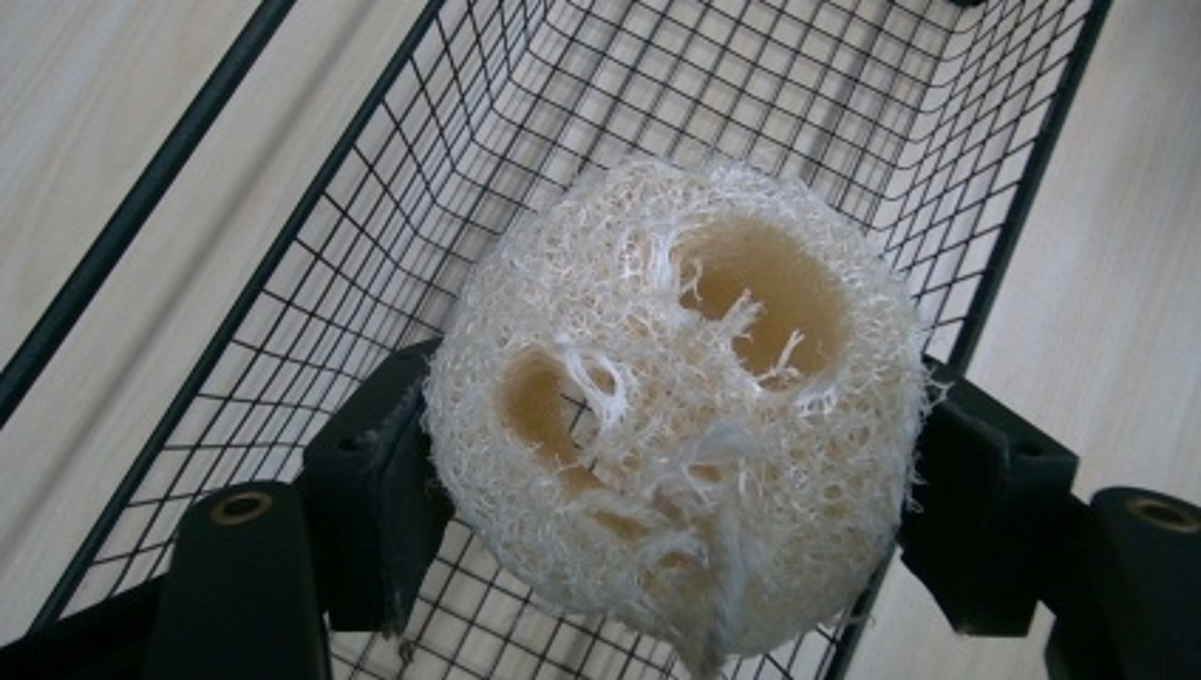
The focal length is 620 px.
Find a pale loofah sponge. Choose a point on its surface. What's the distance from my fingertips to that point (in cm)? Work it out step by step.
Where the fingertips would meet: at (653, 381), depth ≈ 11.4 cm
Pale loofah sponge: at (686, 301), depth ≈ 7.4 cm
Forward = object depth − fingertip depth = 7.4 − 11.4 = -4.0 cm
Right of the fingertips ≈ 0.1 cm
Down from the fingertips ≈ -1.2 cm
Distance = √(forward² + right² + down²) = √((-4.0)² + 0.1² + (-1.2)²) = 4.2 cm
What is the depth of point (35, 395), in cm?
19.5
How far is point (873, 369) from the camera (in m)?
0.068
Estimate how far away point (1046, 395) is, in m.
0.224
